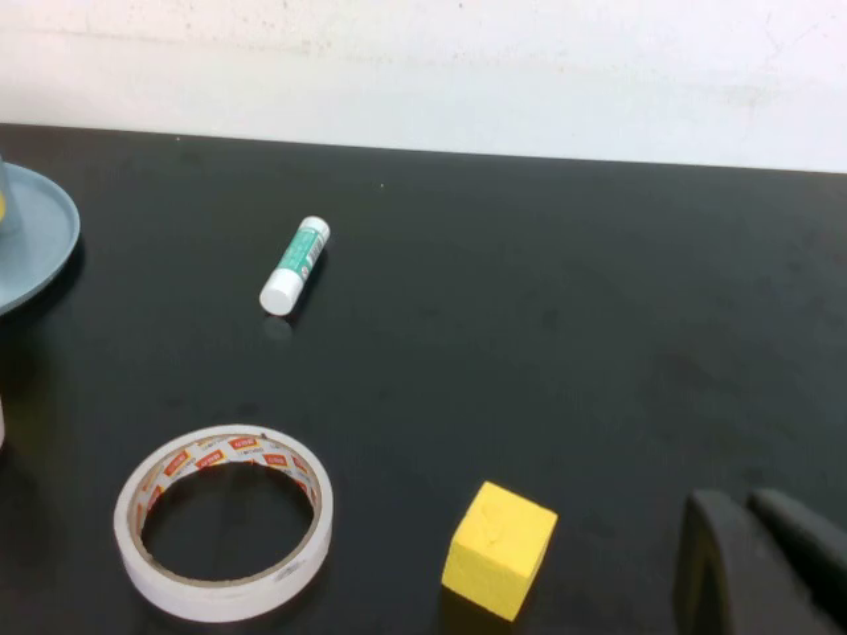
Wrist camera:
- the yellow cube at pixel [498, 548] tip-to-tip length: 5.0 centimeters.
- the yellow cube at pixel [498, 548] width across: 3.6 centimeters.
